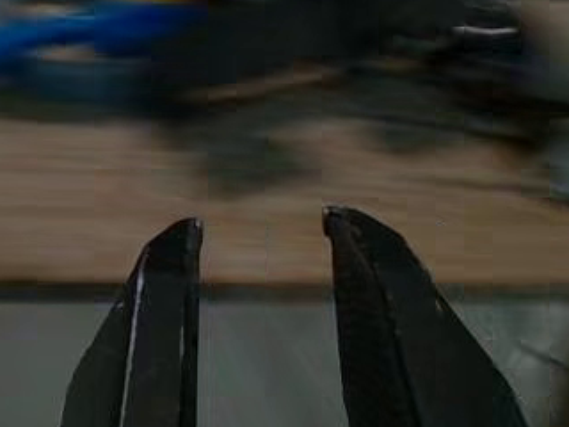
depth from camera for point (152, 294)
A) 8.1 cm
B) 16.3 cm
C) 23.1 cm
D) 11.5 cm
A

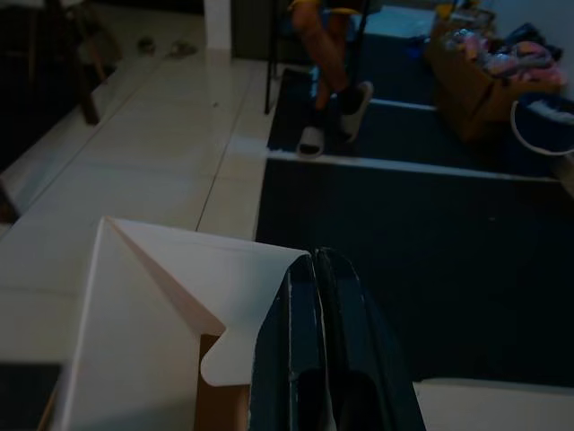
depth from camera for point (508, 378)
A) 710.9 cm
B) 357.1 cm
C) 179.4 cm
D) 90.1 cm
D

